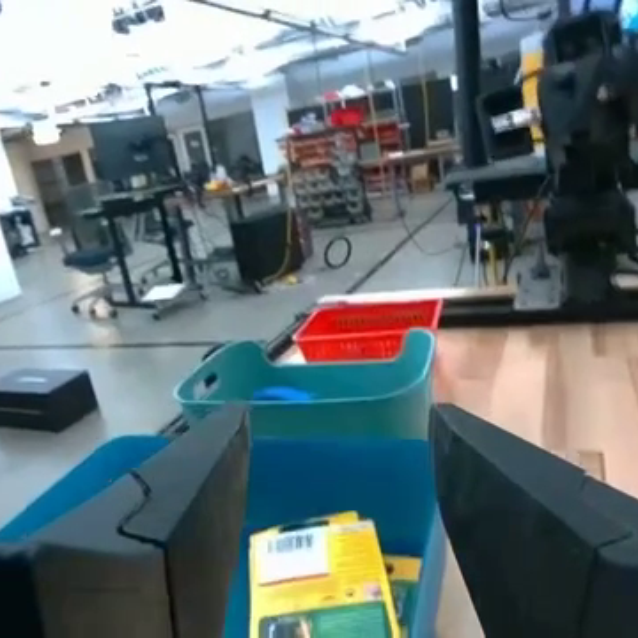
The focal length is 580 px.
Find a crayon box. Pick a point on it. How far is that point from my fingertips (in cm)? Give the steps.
Where the fingertips would meet: pixel (339, 426), depth: about 11.0 cm
Crayon box: pixel (318, 576), depth: about 30.0 cm
Ahead = object depth - fingertip depth = 30.0 - 11.0 = 19.0 cm
Right of the fingertips: about 0.7 cm
Down from the fingertips: about 11.3 cm
Total distance = sqrt(ahead^2 + right^2 + down^2) = sqrt(19.0^2 + 0.7^2 + 11.3^2) = 22.1 cm
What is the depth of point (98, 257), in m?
3.99
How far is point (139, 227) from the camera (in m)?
4.16
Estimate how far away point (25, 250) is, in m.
5.27
